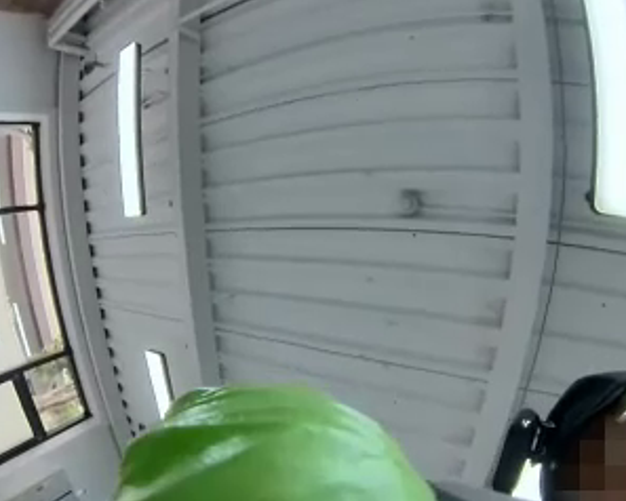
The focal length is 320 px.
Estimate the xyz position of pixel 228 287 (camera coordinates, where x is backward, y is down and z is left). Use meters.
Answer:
(-2.149, 0.241, 0.580)

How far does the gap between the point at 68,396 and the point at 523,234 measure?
14.893ft

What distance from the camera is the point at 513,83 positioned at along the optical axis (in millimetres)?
1313

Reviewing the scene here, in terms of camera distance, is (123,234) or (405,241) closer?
(405,241)

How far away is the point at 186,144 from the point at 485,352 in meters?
2.133

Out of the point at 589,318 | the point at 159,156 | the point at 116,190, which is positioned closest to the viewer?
the point at 589,318

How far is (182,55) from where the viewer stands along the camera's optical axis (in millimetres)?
1955

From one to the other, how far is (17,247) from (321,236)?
10.739 feet

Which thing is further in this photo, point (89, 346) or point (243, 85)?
point (89, 346)

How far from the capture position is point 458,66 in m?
1.412

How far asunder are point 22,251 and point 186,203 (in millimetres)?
2373

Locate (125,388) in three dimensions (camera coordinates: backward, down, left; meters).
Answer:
(-3.127, 1.523, 2.220)

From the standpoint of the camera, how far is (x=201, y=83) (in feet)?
6.893

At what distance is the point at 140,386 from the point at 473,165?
11.559 feet

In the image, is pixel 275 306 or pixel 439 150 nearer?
pixel 439 150

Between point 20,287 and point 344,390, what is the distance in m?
3.499

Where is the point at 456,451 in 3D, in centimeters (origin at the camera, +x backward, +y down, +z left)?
(-150.4, 110.9, -85.5)

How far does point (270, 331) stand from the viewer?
2019 millimetres

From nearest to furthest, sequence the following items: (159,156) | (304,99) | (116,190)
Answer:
(304,99) → (159,156) → (116,190)

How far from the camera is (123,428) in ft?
10.493

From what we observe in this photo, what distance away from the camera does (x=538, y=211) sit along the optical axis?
4.064 ft

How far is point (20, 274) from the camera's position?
8.832 feet

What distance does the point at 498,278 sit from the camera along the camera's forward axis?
1401 millimetres
